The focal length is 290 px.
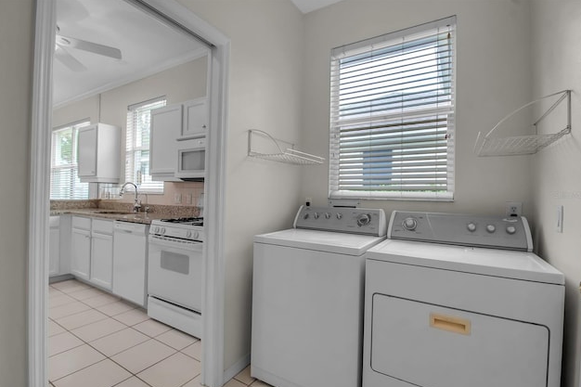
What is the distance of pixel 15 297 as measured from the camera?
3.31 ft

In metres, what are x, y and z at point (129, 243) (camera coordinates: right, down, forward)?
(-1.67, 0.52, 2.97)

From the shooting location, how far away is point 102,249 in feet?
10.9

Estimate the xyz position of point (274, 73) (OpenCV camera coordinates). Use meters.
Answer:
(-0.13, -0.94, 2.26)

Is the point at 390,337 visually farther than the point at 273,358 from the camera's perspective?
No

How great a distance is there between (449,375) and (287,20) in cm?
266

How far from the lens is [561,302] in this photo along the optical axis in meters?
1.14

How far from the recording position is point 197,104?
286 centimetres

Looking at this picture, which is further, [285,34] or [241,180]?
[285,34]

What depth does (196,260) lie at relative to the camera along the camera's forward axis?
7.82ft

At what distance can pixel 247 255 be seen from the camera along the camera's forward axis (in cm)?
203

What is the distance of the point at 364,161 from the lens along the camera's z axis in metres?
2.38

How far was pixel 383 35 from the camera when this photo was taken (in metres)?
2.29

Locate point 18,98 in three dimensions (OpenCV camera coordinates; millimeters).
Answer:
(-950, -330, 998)

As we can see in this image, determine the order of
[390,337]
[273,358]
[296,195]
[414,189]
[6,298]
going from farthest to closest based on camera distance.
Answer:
1. [296,195]
2. [414,189]
3. [273,358]
4. [390,337]
5. [6,298]

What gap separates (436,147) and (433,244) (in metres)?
0.74

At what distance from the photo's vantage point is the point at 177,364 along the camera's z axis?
207cm

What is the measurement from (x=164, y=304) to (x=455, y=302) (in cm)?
239

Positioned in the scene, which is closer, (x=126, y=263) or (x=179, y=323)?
(x=179, y=323)

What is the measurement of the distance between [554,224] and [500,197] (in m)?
0.50

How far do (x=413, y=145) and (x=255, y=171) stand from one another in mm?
1210

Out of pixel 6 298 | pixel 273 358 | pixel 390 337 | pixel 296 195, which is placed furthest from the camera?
pixel 296 195

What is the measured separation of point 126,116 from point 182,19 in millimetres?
3273
